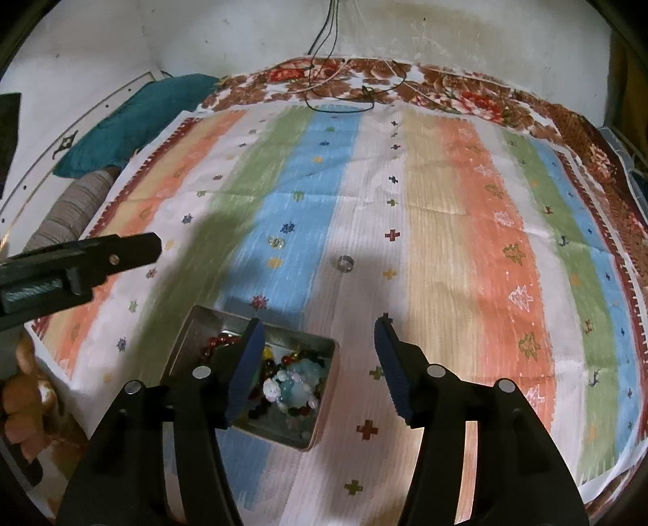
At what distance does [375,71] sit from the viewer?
0.643m

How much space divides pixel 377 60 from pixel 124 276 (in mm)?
947

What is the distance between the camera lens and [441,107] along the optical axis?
547 millimetres

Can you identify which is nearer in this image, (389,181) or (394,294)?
(394,294)

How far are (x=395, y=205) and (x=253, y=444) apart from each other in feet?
1.109

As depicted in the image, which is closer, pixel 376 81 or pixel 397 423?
pixel 397 423

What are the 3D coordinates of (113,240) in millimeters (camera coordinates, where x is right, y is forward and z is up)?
(-104, 91, 12)

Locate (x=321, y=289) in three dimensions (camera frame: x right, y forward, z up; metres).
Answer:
(-0.002, 0.278, -0.028)

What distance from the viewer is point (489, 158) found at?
407 millimetres

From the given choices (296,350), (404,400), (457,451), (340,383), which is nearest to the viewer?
(457,451)

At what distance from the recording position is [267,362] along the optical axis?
0.768 ft

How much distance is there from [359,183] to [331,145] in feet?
0.459

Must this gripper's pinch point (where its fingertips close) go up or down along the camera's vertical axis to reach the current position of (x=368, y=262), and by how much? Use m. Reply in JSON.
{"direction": "up", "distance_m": 0.039}

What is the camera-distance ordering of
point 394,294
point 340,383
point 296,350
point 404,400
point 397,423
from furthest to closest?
point 394,294, point 296,350, point 340,383, point 397,423, point 404,400

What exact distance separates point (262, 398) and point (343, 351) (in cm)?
9.4

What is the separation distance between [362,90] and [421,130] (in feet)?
0.929

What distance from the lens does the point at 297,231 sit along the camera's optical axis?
331 mm

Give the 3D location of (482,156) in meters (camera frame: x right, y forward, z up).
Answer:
(0.334, 0.410, 0.227)

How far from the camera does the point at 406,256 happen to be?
0.948 feet

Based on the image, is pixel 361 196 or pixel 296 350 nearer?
pixel 296 350

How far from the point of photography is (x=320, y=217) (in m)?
0.339

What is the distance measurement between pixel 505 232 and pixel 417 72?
0.651 m

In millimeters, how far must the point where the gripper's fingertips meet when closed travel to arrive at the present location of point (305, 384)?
116

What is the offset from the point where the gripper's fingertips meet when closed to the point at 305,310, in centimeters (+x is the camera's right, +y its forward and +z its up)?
(-2.1, 13.7, -1.3)

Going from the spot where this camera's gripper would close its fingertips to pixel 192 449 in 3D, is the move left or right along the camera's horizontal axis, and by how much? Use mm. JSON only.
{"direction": "left", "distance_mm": 34}

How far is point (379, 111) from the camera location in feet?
1.723

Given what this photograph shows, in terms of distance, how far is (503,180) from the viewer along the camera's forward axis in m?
0.365
